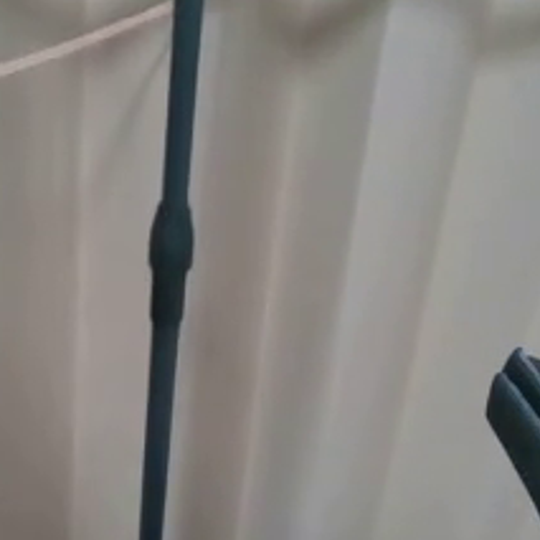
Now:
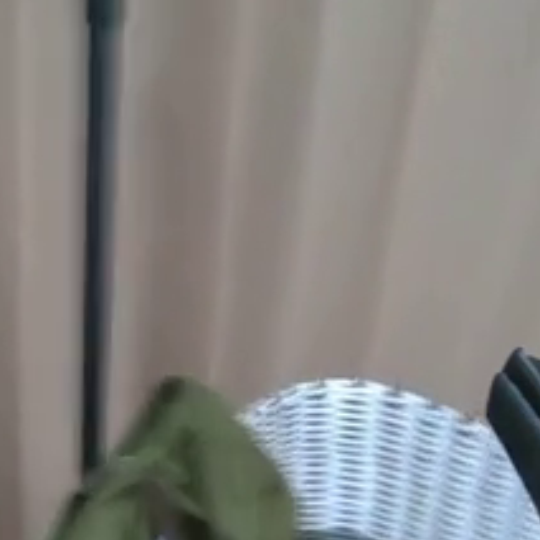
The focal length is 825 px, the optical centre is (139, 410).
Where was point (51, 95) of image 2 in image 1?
[108, 301]
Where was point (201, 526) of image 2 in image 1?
out of view
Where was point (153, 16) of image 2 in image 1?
[197, 242]
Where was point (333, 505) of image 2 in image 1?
out of view
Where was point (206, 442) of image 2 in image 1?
out of view
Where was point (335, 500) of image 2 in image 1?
out of view
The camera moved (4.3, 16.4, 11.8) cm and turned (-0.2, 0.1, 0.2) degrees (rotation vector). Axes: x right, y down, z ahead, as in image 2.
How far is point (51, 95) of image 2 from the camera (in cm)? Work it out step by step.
Same point in image 1: (108, 301)
Lens distortion: small
Without the rotation = (108, 301) rotated by (0.2, -0.1, -0.2) degrees = (106, 298)
Parallax in y = 298 - 95 = 203 px
Pixels from centre = 298 - 410 = -112 px
Depth = (focal length × move down - pixels from centre × move ahead) / parallax = (825 × 16.4 - (-112) × 11.8) / 203 = (13530 - (-1321.6)) / 203 = 14851.6 / 203 = 73.2 cm
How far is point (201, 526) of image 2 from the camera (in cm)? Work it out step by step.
Same point in image 1: out of view, so can't triangulate
Depth ≈ 46.6 cm
